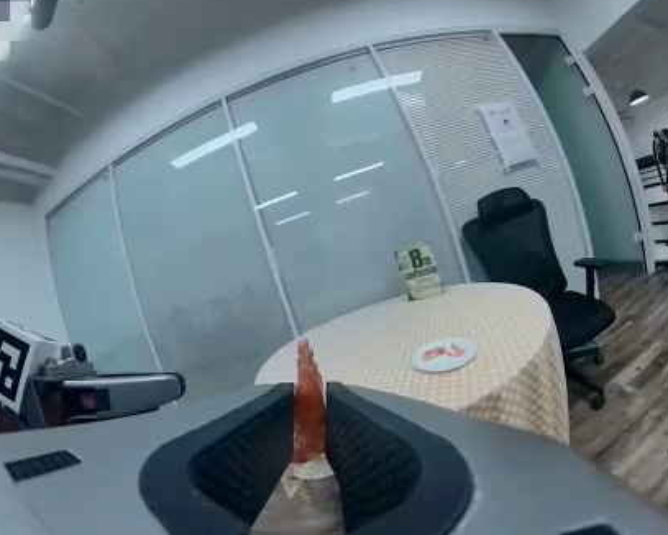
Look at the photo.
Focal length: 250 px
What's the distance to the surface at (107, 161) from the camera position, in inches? 57.0
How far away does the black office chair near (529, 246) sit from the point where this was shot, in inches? 48.6
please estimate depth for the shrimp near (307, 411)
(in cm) 10.8
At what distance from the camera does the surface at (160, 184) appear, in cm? 146.3
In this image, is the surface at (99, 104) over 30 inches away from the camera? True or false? true
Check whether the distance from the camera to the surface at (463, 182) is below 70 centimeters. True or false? false
